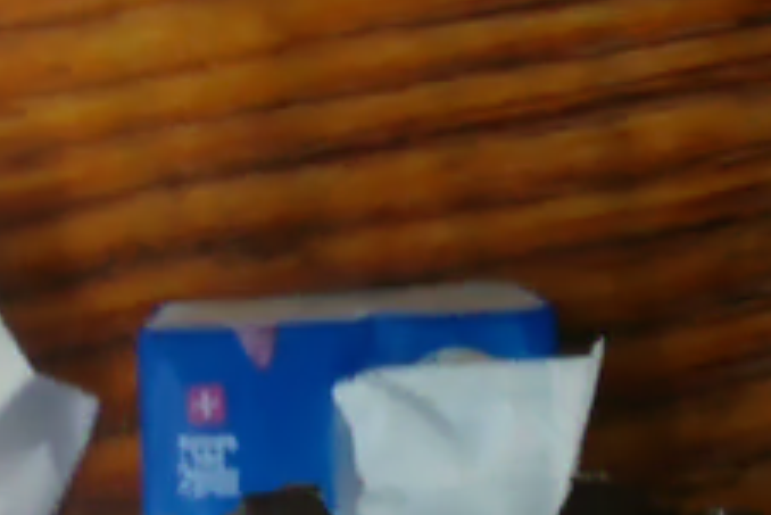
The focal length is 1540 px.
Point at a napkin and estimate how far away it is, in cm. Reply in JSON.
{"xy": [462, 455], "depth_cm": 32.8}
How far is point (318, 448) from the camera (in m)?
0.332
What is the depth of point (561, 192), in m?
0.389
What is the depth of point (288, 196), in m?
0.383
